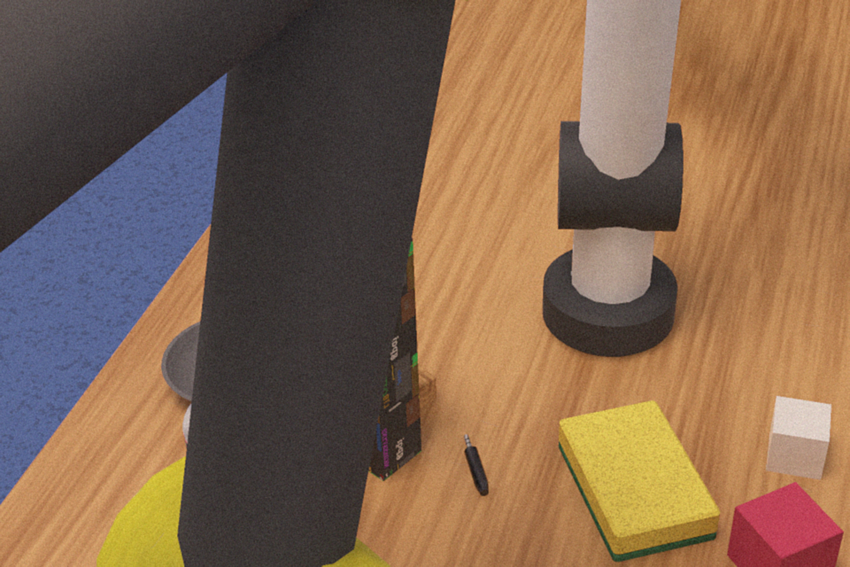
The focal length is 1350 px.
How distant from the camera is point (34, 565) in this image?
2.652ft

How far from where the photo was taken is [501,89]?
1229 millimetres

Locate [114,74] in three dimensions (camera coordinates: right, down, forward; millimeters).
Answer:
(-87, -59, 381)

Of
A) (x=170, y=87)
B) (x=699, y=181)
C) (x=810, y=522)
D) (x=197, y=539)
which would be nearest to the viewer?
(x=170, y=87)

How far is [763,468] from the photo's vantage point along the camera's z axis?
0.854 m

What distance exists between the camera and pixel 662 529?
789mm

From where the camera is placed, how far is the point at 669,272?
0.956m

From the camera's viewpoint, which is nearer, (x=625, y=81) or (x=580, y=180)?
(x=625, y=81)

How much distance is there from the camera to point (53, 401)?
6.592ft

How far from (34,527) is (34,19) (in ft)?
1.744

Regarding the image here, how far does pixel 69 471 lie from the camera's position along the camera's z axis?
0.868 meters

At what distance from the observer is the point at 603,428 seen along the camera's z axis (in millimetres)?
850

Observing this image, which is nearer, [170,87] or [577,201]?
[170,87]

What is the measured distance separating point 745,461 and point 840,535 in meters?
0.110

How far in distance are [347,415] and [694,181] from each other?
0.639 meters

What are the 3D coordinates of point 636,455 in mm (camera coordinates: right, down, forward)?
(130, 106, 831)

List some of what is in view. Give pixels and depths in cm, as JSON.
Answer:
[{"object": "plug", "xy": [475, 468], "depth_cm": 84.9}, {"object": "cube", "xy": [784, 532], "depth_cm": 75.7}]

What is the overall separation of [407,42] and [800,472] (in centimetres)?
49.5
